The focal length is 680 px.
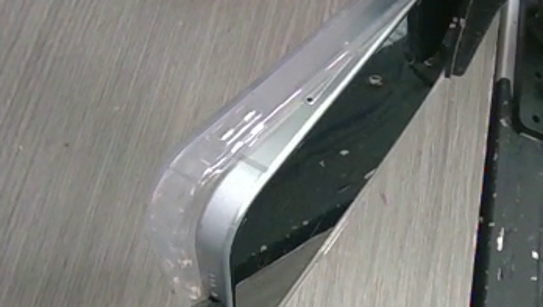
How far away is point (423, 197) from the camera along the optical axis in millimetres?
432

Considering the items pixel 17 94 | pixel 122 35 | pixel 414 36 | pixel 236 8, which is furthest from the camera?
pixel 236 8

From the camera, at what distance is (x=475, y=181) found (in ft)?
1.47

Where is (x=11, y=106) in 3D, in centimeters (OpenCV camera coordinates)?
(-13.1, -2.2, 38.6)

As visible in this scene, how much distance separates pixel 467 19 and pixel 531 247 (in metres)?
0.30

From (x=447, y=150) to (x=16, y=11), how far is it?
26.8 centimetres

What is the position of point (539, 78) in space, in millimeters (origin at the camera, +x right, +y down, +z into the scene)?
(201, -58, 490)

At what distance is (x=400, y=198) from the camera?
42.7 centimetres

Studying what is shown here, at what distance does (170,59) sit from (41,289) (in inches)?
5.96

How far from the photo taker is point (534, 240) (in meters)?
0.44

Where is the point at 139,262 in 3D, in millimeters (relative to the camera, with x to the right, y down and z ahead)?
(-67, 58, 368)

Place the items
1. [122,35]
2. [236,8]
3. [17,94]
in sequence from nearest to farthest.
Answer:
[17,94] → [122,35] → [236,8]

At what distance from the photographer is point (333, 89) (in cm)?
14.1

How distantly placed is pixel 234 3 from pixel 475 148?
18.6 cm

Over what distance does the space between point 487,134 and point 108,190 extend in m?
0.26

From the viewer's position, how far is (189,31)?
0.43 m

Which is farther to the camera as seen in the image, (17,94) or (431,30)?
(17,94)

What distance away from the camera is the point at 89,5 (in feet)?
1.39

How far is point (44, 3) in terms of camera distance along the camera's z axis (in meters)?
0.42

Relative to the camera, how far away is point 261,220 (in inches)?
5.60

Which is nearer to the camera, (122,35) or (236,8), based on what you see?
(122,35)
